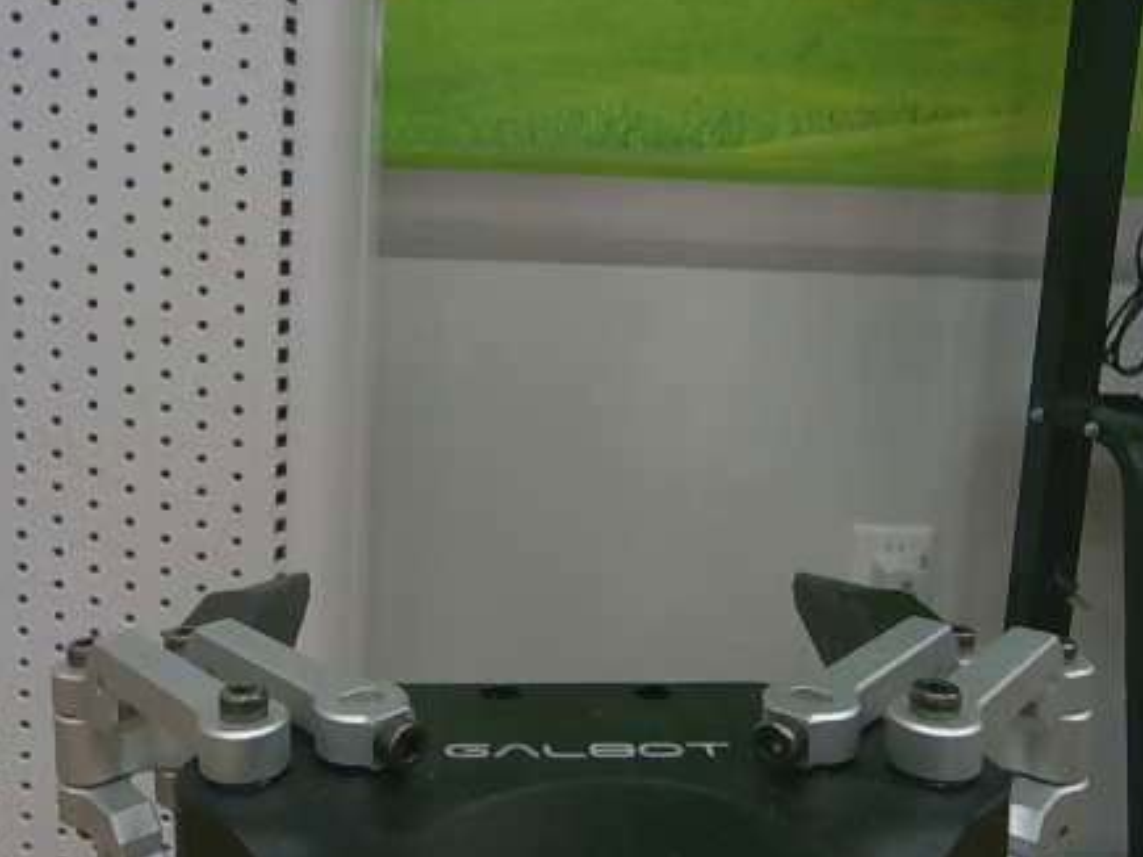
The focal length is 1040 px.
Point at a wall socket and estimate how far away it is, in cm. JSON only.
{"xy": [892, 553], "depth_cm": 106.0}
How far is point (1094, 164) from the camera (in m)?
0.89
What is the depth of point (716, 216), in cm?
102.0
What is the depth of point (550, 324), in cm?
102.7
